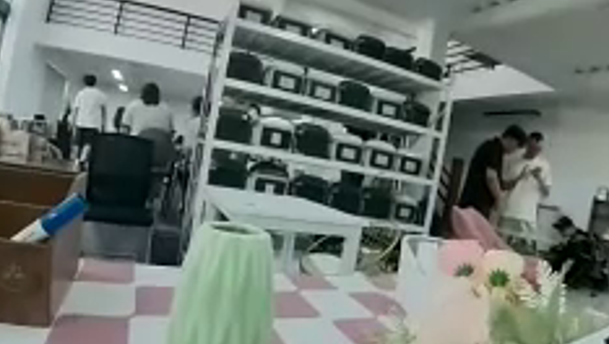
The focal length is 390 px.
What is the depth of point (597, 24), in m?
3.16
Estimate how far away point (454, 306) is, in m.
0.28
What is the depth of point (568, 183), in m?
4.97
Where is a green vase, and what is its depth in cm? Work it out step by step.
Pixel: (227, 306)
Edges: (173, 315), (271, 315)
Size in pixels = 271 - 173 = 98 px
Physical size: about 4.9 cm
Depth = focal length * physical size / size in pixels = 390 * 4.9 / 98 = 19.5 cm
